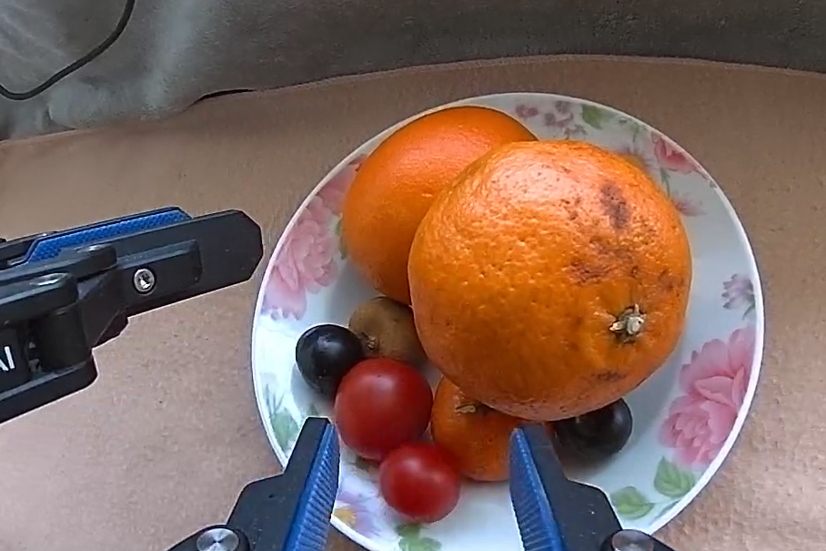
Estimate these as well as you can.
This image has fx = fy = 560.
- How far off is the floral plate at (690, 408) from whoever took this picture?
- The floral plate at (690, 408) sits about 15.7 cm away.
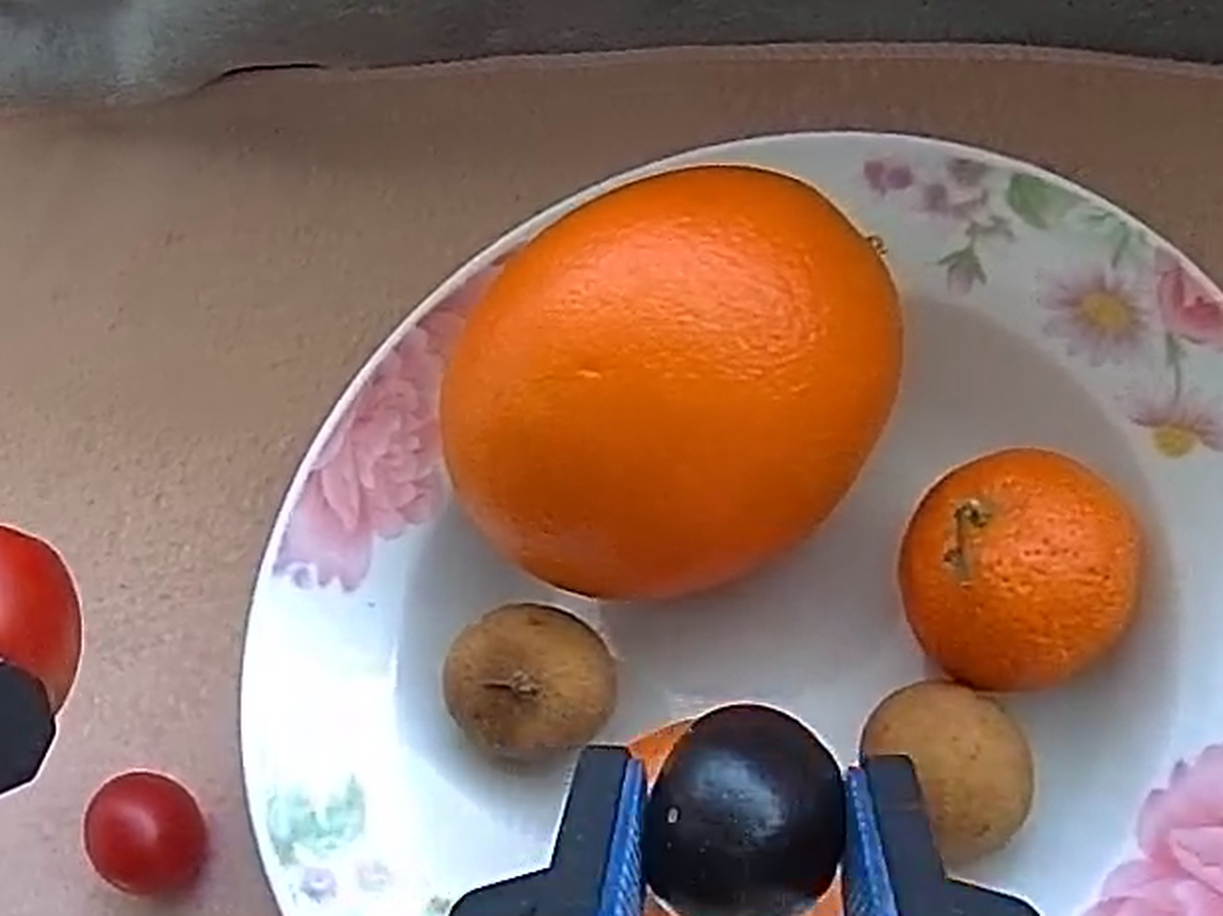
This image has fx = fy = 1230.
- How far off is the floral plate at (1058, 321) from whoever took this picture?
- The floral plate at (1058, 321) sits about 20.1 cm away.
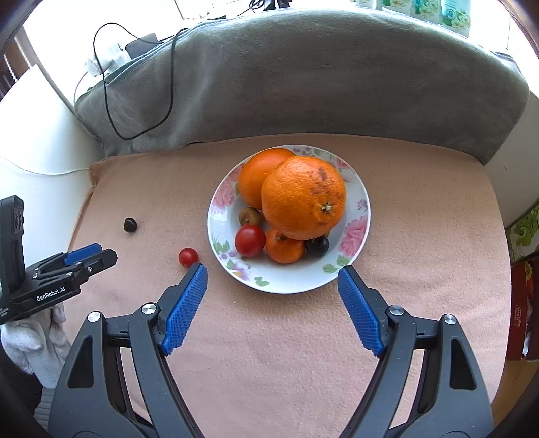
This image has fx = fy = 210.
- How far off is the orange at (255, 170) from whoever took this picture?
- The orange at (255, 170) sits about 21.0 cm away.
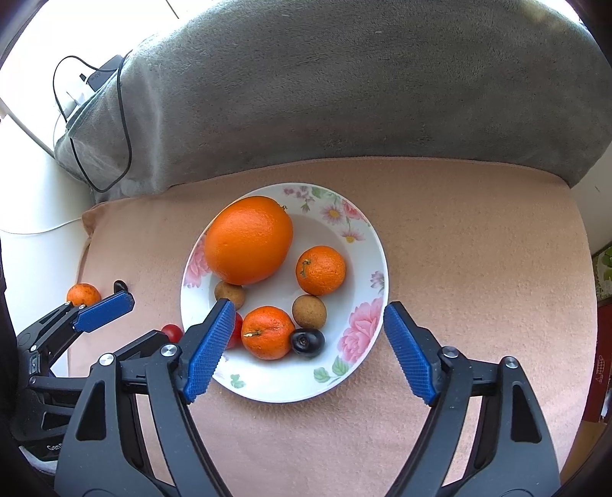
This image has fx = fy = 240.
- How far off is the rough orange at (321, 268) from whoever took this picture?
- The rough orange at (321, 268) sits about 16.0 cm away.
